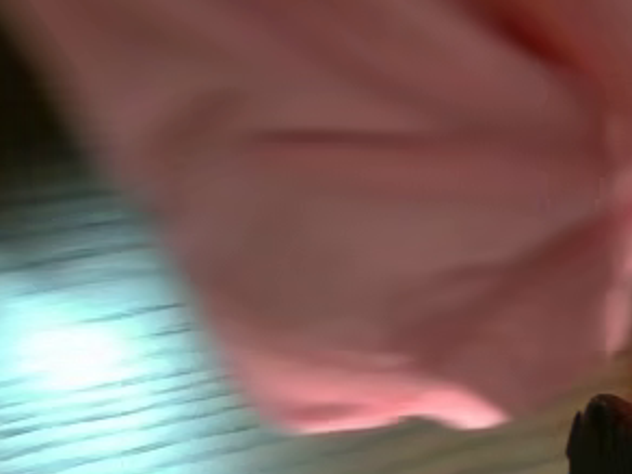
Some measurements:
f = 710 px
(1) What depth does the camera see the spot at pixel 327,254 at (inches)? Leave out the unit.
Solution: 4.1
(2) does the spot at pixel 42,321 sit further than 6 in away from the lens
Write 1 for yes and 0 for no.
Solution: 0
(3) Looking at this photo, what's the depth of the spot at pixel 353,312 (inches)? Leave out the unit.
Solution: 4.3
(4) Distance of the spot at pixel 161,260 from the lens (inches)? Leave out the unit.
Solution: 3.8
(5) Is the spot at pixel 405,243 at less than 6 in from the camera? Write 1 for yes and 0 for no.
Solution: 1
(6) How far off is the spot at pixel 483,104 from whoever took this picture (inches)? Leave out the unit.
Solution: 4.1
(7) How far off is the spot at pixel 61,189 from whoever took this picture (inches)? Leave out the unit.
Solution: 3.4
